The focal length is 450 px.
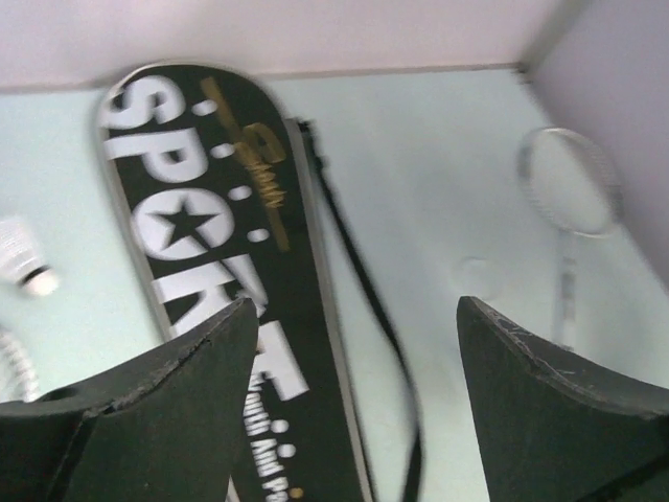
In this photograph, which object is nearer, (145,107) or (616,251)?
(145,107)

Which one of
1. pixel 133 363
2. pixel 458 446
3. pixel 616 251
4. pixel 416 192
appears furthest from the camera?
pixel 616 251

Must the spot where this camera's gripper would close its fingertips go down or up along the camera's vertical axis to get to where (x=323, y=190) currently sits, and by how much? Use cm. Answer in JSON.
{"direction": "up", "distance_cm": 10.0}

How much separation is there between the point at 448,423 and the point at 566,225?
0.400 meters

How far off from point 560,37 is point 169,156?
0.774 meters

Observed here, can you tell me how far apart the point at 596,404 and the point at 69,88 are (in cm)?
69.3

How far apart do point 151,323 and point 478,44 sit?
0.746 meters

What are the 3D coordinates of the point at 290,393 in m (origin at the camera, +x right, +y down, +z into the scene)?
(-0.045, 0.148, 0.469)

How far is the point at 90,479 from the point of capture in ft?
0.206

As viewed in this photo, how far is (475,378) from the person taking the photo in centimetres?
12.5

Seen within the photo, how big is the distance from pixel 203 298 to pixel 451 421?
312mm

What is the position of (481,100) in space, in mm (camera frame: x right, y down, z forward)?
(272, -277, 815)

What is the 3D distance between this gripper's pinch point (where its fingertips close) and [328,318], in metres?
0.374

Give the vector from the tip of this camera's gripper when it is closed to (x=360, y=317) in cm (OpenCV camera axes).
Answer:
(2.6, 6.2, 39.3)

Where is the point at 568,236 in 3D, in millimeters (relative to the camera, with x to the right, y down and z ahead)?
(379, -23, 704)

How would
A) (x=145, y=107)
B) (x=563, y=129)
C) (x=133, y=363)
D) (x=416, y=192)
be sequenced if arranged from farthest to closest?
(x=563, y=129) > (x=416, y=192) > (x=145, y=107) > (x=133, y=363)

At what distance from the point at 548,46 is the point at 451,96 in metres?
0.274

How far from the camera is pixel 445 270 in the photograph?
60.9 cm

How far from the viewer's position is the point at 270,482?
0.425m

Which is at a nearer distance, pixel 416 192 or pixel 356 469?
pixel 356 469

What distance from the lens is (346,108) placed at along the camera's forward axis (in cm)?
71.0

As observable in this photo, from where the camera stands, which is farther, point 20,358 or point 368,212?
point 368,212

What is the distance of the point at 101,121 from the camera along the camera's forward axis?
558mm

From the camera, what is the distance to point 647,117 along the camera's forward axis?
747mm

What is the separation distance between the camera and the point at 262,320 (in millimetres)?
498

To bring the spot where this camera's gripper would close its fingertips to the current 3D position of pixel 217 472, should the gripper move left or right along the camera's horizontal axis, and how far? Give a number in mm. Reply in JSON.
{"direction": "left", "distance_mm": 35}

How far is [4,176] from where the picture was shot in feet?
1.685
